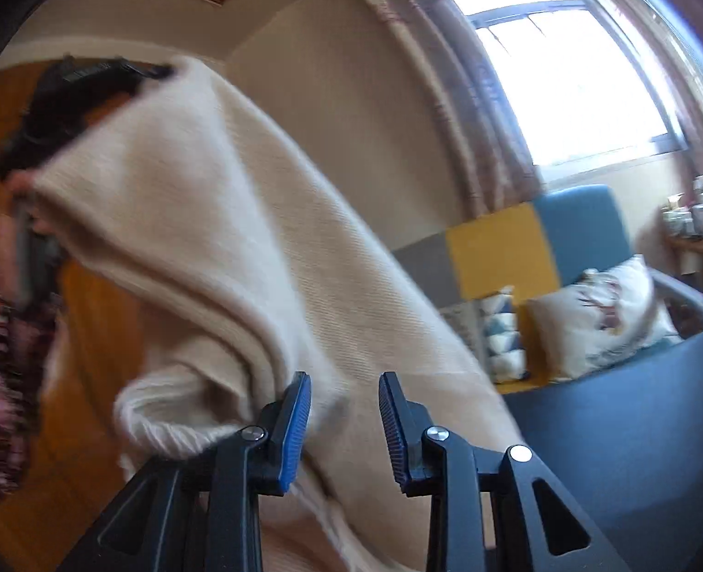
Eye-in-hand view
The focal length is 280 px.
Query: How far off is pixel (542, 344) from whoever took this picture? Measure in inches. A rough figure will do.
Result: 30 in, roughly.
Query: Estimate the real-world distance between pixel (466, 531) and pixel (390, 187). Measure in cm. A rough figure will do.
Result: My estimate is 133 cm.
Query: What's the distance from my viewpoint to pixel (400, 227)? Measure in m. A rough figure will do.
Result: Approximately 1.29 m.
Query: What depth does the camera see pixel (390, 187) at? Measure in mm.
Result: The depth is 1258 mm.
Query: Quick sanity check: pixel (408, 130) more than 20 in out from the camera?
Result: Yes.
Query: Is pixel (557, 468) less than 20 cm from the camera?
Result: No.
